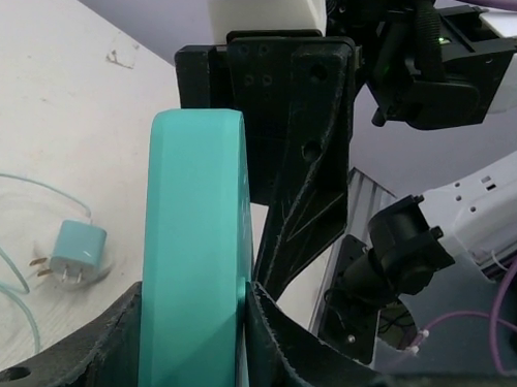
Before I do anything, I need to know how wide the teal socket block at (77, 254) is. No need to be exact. around 4 centimetres
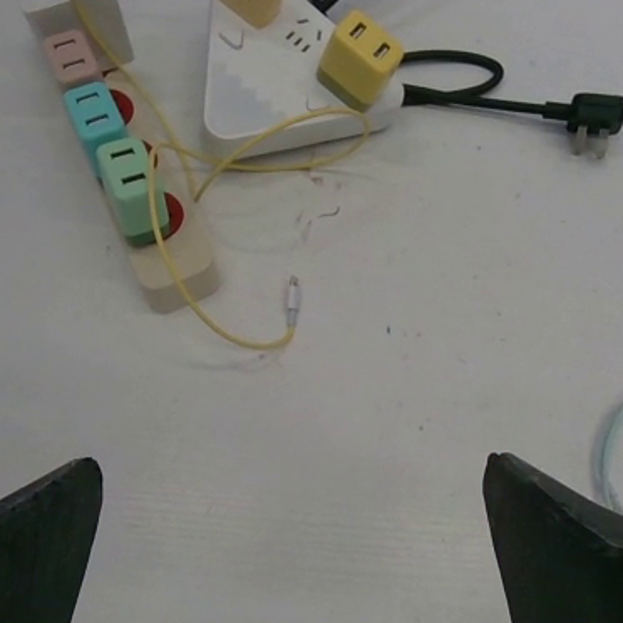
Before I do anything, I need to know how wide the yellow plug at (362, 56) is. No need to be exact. around 4 centimetres
